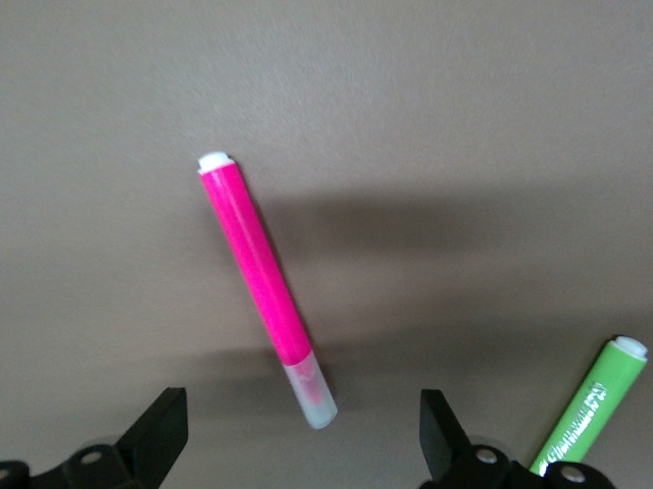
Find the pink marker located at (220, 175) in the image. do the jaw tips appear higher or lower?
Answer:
In the image, the jaw tips appear lower than the pink marker located at (220, 175).
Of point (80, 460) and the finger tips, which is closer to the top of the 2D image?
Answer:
The finger tips are nearer the top of the 2D image than point (80, 460).
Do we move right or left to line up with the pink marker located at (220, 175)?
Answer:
I'd say left.
